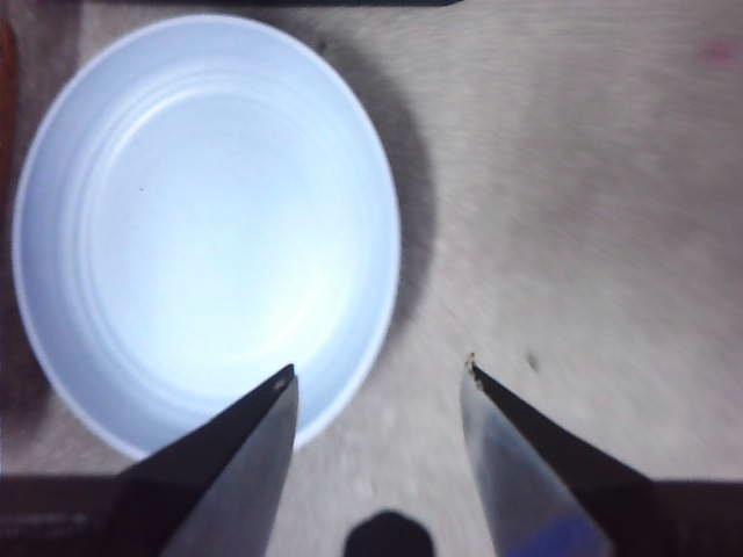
To aim the arm at the plate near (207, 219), jog it 3.4 inches left and 0.2 inches up.
The axial distance from the jaws to the plate is 5.9 inches.
